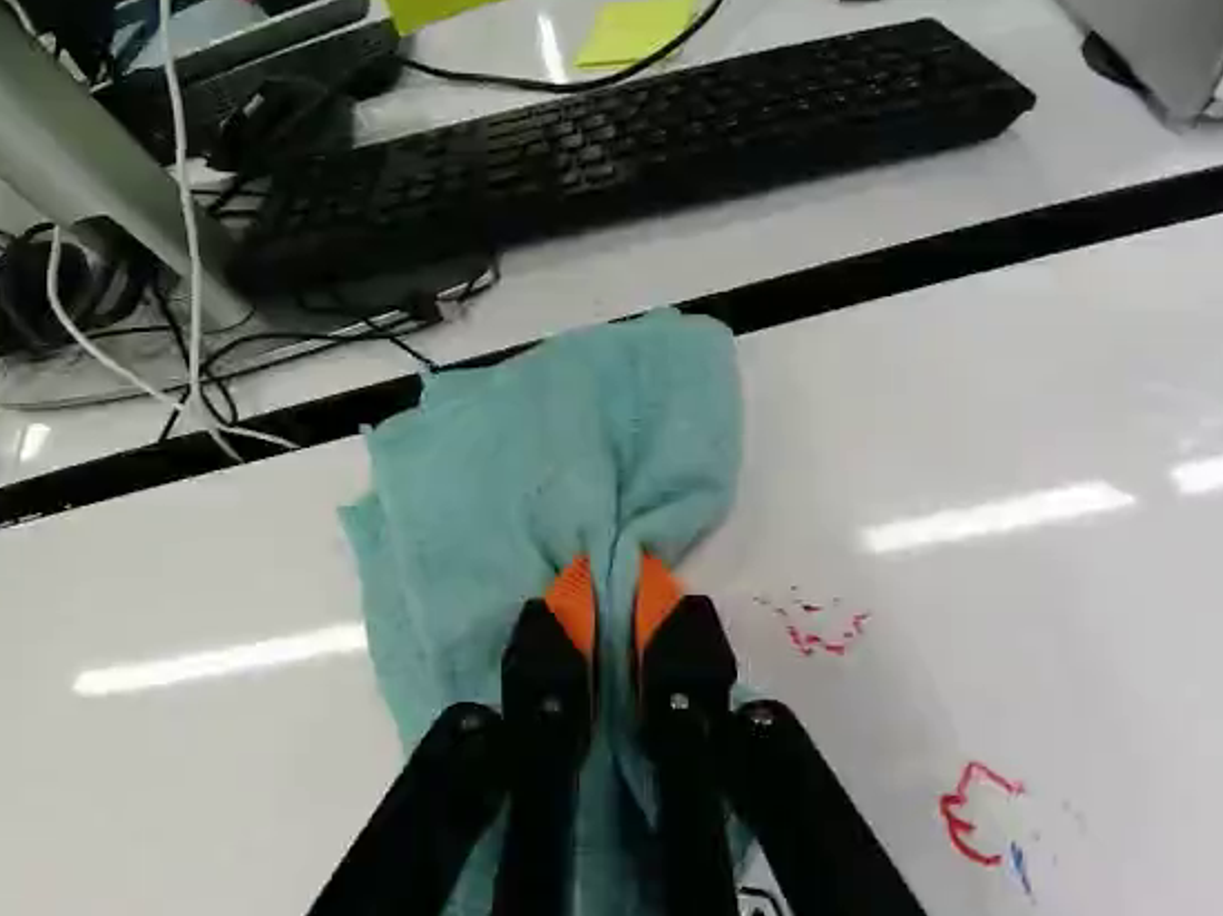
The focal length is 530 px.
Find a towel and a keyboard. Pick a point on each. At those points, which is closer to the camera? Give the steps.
Towel: pixel (526, 460), depth: about 21.2 cm
Keyboard: pixel (658, 145), depth: about 28.6 cm
Comparison: 21.2 < 28.6
Answer: towel
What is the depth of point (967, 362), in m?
0.232
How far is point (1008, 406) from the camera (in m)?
0.219
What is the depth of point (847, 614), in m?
0.194
